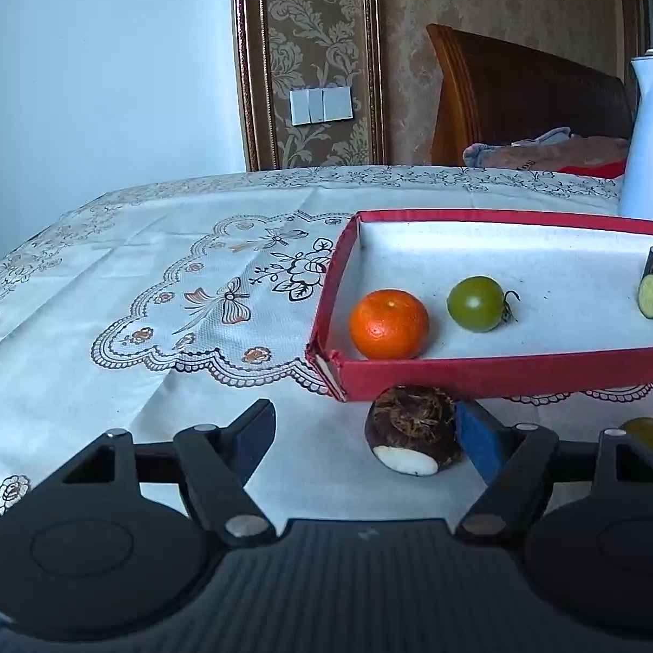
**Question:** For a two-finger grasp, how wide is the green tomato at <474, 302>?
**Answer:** 4 cm

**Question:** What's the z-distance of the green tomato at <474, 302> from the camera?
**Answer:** 24 cm

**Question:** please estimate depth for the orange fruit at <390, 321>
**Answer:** 21 cm

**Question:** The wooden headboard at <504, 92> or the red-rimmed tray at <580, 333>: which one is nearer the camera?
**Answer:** the red-rimmed tray

